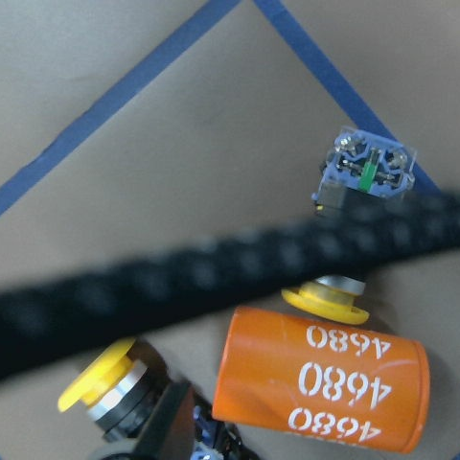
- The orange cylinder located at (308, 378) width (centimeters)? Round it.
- 4 cm
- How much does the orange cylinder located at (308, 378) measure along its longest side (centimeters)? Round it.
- Around 8 cm, longest side.
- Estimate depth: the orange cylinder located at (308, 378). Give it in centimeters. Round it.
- 17 cm, roughly.
